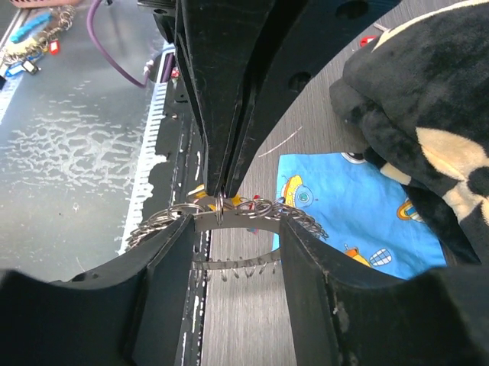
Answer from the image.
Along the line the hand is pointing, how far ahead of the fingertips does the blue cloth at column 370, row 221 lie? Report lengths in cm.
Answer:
11.8 cm or so.
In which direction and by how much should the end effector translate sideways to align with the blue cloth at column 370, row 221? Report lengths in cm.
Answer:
16.0 cm right, roughly.
